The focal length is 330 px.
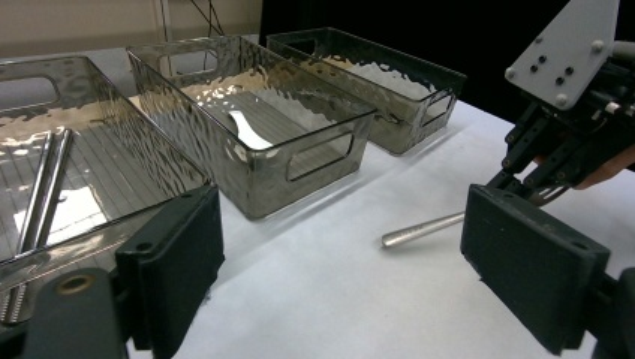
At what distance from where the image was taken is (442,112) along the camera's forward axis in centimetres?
44.5

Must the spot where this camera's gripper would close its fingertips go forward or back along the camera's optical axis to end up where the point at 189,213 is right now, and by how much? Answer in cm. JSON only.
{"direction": "back", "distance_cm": 3.3}

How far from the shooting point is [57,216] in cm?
26.1

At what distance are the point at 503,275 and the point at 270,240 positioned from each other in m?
0.218

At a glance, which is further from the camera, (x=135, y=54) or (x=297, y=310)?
(x=135, y=54)

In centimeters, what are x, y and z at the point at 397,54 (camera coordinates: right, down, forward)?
(12.7, -19.8, 51.2)

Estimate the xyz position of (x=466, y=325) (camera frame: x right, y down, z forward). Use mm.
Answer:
(110, 108, 239)

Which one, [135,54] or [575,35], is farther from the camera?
[135,54]

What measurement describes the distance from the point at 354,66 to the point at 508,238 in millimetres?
542

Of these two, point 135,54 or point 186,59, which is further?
point 186,59

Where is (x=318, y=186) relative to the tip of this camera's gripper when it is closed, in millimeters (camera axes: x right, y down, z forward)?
(-9, -1, 214)

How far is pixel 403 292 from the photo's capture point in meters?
0.254

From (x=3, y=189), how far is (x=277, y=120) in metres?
0.282

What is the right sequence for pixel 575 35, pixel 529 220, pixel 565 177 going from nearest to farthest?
pixel 529 220 < pixel 575 35 < pixel 565 177

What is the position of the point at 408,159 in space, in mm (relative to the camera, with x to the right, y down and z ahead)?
(114, -26, 409)

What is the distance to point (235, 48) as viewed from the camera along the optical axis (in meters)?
0.464

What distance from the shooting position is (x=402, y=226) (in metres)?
0.311

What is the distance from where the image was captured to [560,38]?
0.688 feet

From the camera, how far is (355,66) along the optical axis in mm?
572

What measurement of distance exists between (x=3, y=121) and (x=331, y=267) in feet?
1.167

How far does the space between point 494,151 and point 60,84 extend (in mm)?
533

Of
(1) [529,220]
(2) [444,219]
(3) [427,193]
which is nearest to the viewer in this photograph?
(1) [529,220]

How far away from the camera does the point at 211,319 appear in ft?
0.710

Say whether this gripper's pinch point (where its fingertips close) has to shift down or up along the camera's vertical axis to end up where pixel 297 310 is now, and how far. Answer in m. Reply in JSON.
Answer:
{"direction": "down", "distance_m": 0.085}

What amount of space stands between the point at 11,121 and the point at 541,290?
1.479ft

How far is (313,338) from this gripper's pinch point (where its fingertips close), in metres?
0.143

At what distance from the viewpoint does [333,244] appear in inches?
11.13
